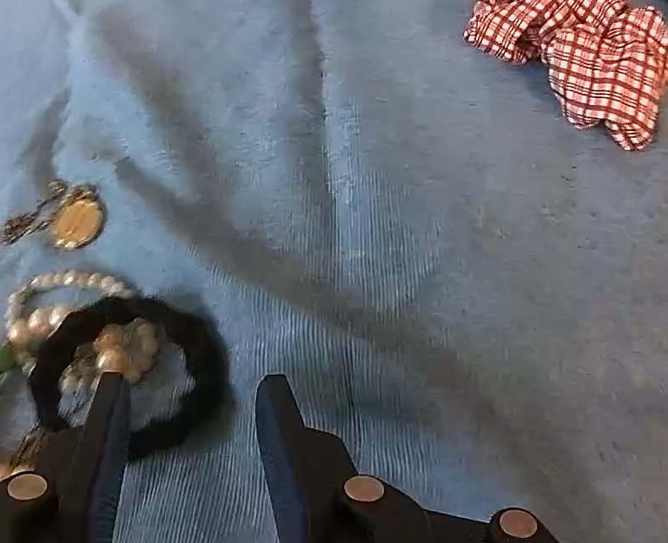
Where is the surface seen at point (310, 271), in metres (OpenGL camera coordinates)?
(-0.007, 0.000, -0.166)

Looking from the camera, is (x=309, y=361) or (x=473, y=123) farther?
(x=473, y=123)

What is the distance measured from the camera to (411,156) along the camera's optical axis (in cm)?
18.2

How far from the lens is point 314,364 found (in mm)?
145

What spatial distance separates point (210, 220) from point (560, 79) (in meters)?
0.137

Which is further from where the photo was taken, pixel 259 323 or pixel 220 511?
pixel 259 323

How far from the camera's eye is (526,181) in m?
0.168

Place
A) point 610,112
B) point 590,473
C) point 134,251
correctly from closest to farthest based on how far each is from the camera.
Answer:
point 590,473 → point 610,112 → point 134,251

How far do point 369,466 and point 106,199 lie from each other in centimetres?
14.7

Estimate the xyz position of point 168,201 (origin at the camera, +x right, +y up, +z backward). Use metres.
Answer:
(-0.062, 0.027, -0.189)

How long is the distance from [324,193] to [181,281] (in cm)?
5.8

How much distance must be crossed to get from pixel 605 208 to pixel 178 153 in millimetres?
164

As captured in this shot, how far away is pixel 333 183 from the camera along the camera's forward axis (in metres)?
0.182

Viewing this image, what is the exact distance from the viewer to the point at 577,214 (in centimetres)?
15.8

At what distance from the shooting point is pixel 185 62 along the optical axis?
23.3cm

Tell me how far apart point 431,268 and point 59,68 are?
0.798ft

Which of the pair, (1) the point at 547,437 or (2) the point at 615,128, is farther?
(2) the point at 615,128

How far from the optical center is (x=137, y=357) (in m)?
0.154

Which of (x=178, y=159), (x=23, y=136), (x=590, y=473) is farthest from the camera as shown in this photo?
(x=23, y=136)

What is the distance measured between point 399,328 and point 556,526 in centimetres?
7.3

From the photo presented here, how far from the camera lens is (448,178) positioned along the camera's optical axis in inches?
6.87

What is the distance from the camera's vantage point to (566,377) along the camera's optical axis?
13.4cm

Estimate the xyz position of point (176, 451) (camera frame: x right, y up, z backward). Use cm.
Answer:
(-4.3, -5.3, -13.9)
